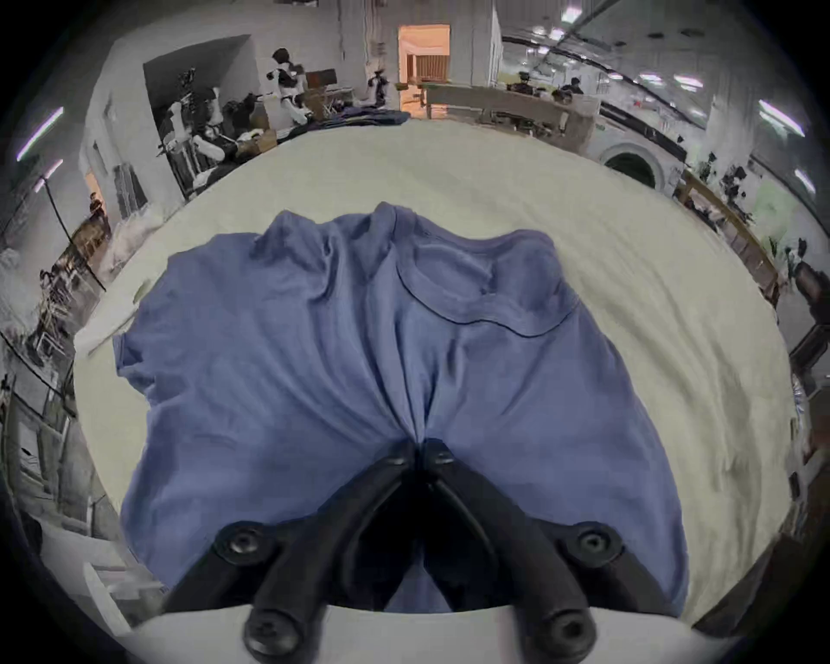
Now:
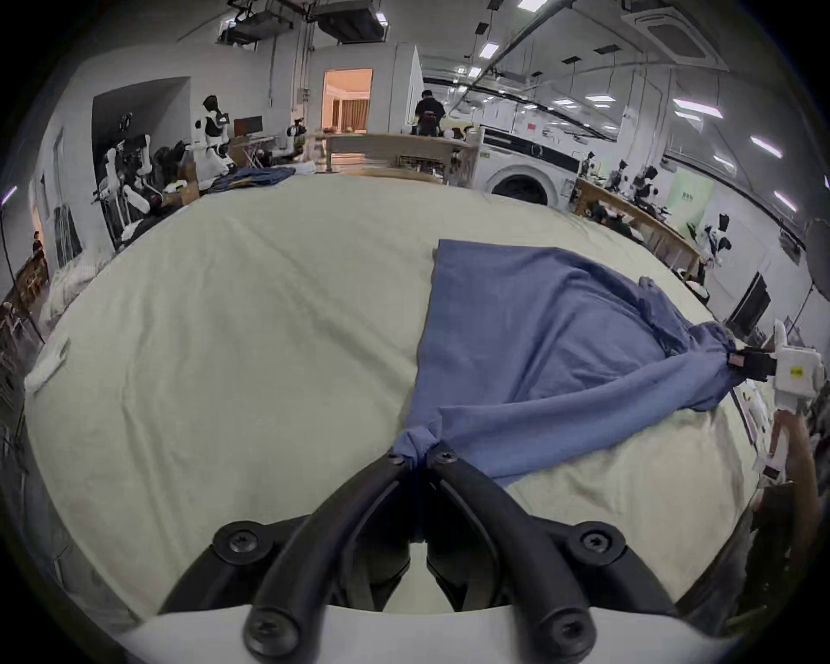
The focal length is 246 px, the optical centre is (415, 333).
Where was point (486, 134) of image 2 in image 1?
[602, 105]
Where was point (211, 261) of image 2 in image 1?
[387, 190]
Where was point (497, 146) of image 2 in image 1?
[611, 120]
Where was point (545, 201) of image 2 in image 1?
[653, 185]
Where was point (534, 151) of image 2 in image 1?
[647, 132]
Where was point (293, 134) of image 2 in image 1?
[375, 85]
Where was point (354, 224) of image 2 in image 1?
[541, 182]
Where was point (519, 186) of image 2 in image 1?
[630, 164]
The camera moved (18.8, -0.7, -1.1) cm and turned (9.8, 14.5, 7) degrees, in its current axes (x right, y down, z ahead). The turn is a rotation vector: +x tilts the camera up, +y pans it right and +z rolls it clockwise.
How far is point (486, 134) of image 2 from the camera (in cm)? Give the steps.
In image 1: (602, 105)
Lens distortion: too large to triangulate
Depth by eye ≈ 93.8 cm
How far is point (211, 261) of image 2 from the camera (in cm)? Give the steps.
In image 1: (387, 190)
Lens distortion: too large to triangulate
Depth by eye ≈ 27.6 cm
